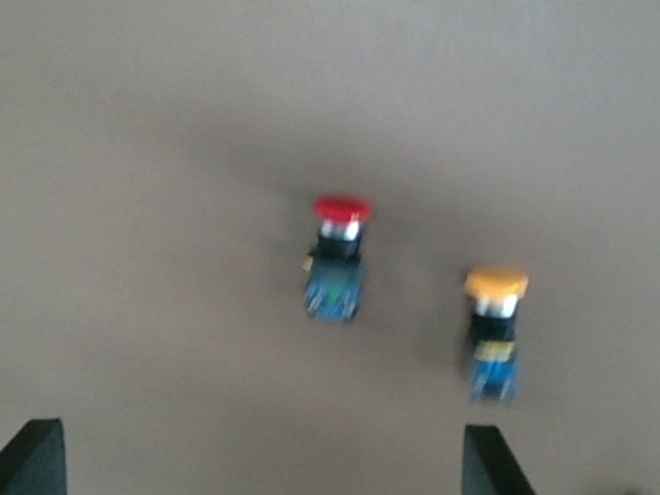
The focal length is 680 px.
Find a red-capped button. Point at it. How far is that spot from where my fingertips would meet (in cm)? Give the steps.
Where the fingertips would meet: pixel (270, 441), depth ≈ 16.4 cm
Red-capped button: pixel (339, 209), depth ≈ 43.6 cm
Ahead = object depth - fingertip depth = 43.6 - 16.4 = 27.2 cm
Right of the fingertips ≈ 2.6 cm
Down from the fingertips ≈ -5.0 cm
Distance = √(ahead² + right² + down²) = √(27.2² + 2.6² + (-5.0)²) = 27.8 cm
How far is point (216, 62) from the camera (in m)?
0.458
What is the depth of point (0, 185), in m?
0.493
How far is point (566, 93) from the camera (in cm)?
43.4
